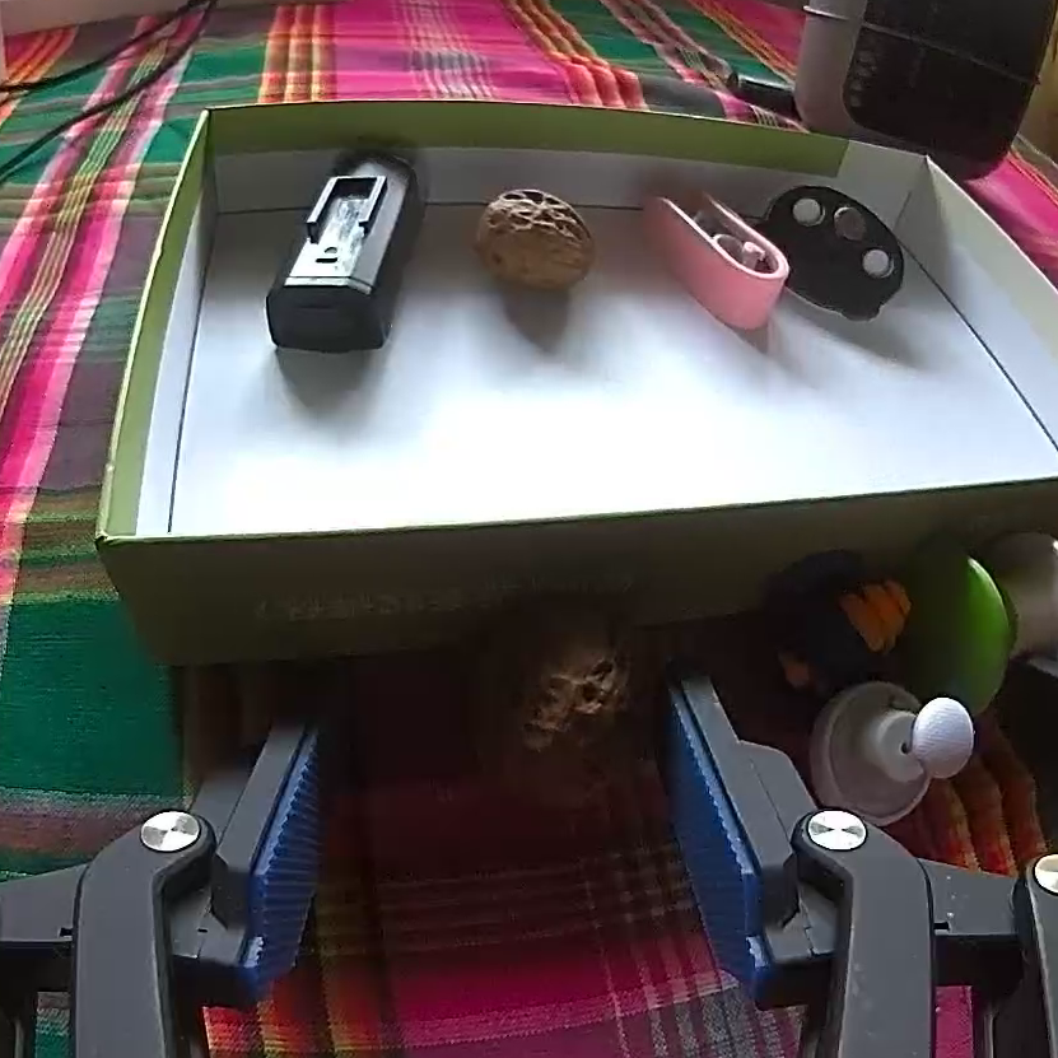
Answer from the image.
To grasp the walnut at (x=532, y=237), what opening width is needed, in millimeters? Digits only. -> 29
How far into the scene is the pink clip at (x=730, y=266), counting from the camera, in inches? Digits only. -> 7.7
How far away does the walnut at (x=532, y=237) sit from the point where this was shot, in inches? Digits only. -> 7.2
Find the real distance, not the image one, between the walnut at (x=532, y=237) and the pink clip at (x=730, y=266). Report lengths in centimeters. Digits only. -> 5.4
